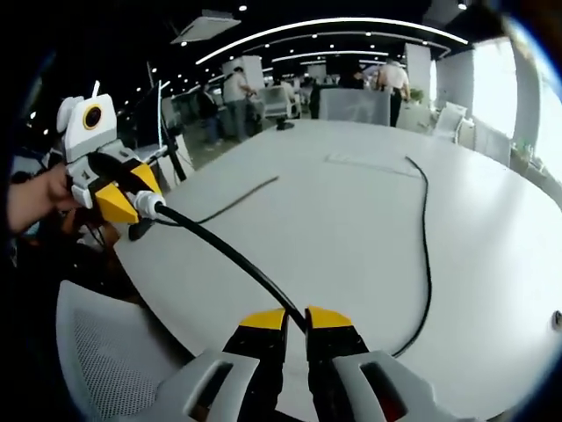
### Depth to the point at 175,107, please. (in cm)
383.5 centimetres

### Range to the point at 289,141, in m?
0.746 metres

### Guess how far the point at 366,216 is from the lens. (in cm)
34.1 centimetres

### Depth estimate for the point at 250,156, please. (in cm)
66.1 centimetres

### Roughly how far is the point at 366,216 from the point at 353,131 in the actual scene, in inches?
25.3 inches

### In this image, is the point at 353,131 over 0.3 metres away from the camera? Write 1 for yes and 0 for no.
1

